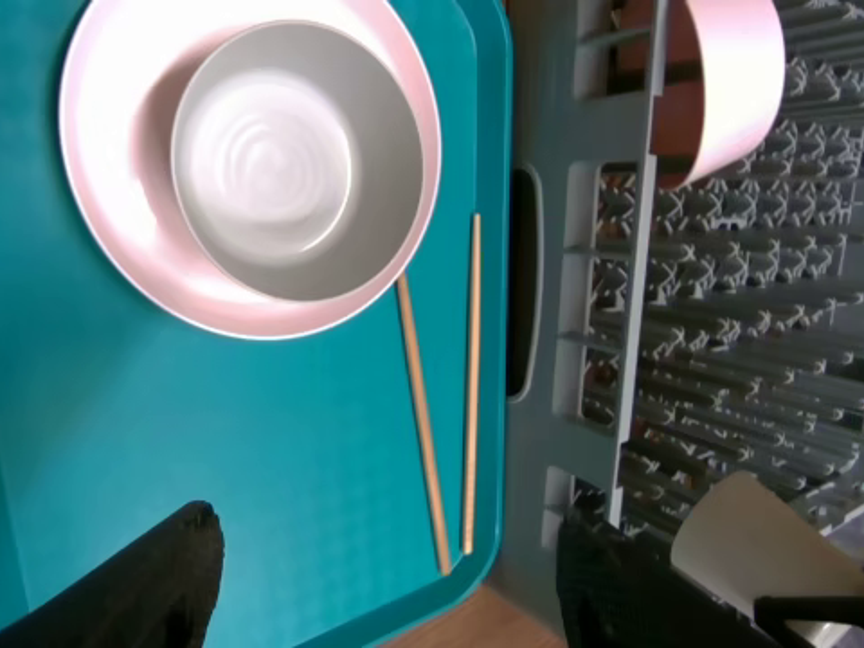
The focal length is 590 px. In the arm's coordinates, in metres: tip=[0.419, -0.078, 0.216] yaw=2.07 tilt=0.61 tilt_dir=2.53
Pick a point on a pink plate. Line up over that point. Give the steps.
Pink plate: at (144, 42)
Spot straight below the gripper: (144, 313)
Error right in the image ≈ 0.006 m
Error up in the image ≈ 0.122 m
Image right, in the arm's axes = (cos(yaw), sin(yaw)) = (cos(2.07), sin(2.07)) = (-0.479, 0.878)
Image up, in the arm's axes = (-sin(yaw), cos(yaw)) = (-0.878, -0.479)
Move = error right × image right + error up × image up = 0.006 × (-0.479, 0.878) + 0.122 × (-0.878, -0.479) = (-0.110, -0.053) m
Target = tip + move = (0.419, -0.078) + (-0.110, -0.053) = (0.309, -0.131) m
Distance to move = √((-0.110)² + (-0.053)²) = 0.122 m
Lined up to begin with (within 0.02 m)? 0.122 ≥ 0.02, so no
